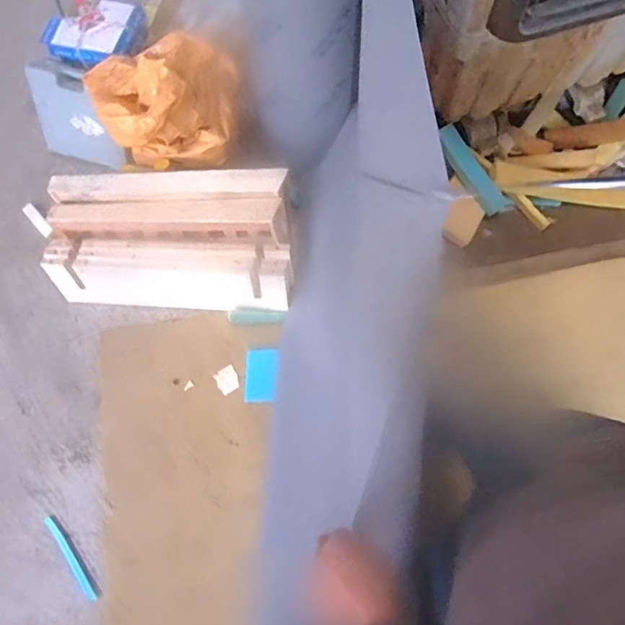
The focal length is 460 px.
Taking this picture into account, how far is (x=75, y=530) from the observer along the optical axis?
1367mm

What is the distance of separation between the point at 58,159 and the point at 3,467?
1.08 m

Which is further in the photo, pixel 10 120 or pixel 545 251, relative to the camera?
pixel 10 120

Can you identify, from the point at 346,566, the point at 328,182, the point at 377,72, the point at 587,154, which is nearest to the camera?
the point at 346,566

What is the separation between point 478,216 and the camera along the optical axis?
145.8 cm

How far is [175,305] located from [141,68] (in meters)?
0.73

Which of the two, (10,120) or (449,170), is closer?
(449,170)

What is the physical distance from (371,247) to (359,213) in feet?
0.37

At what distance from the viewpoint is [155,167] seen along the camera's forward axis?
4.732ft

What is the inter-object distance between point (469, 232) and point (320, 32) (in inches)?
28.00

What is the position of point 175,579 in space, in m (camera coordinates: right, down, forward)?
(-0.395, 0.772, 1.338)

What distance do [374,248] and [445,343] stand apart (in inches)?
14.87

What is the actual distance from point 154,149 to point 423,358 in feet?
3.42

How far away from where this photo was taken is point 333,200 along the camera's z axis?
1463mm

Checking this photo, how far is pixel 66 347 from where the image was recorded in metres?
1.53

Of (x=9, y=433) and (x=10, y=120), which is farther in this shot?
(x=10, y=120)

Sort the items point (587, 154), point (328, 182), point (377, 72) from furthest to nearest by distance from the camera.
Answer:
point (587, 154) → point (328, 182) → point (377, 72)

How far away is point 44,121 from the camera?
65.63 inches

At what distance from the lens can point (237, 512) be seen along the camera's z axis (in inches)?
55.09

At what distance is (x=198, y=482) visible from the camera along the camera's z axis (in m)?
1.39

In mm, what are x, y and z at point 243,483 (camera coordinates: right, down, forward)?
(-213, 527, 1432)

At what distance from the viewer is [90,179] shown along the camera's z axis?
1.36 m

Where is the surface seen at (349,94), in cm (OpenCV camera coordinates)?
(10.4, -61.2, 130.2)
